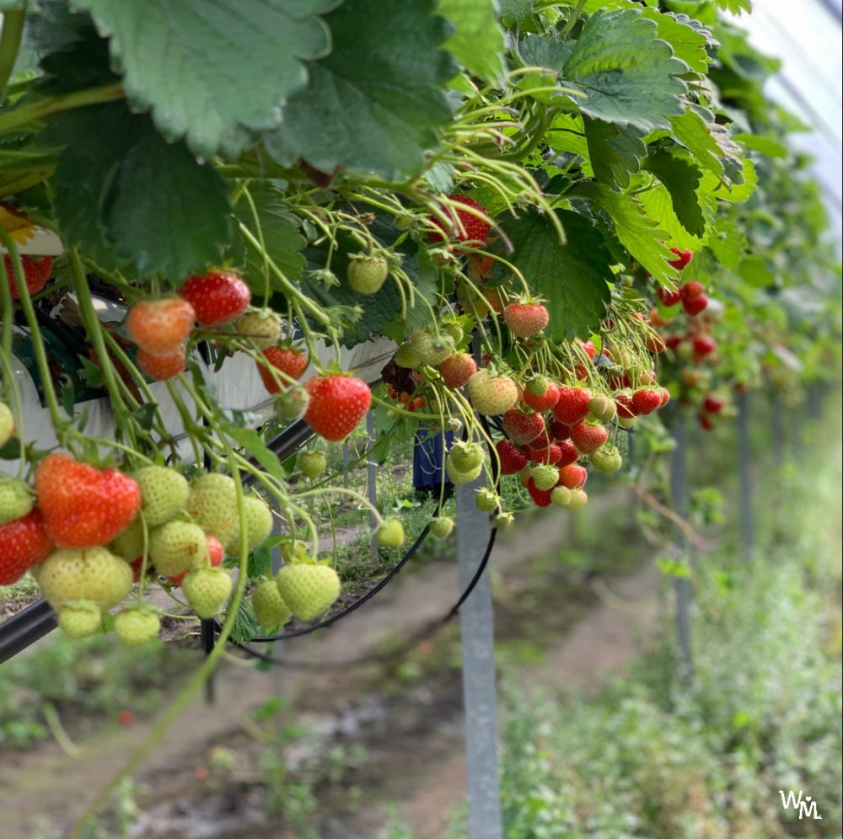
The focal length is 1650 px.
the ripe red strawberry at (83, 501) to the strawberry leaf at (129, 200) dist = 5 inches
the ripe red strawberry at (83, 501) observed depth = 29 inches
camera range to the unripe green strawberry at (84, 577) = 29 inches
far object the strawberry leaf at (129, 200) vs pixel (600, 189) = Pixel (600, 189)
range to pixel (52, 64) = 28 inches
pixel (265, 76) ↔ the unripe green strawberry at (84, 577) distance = 9 inches
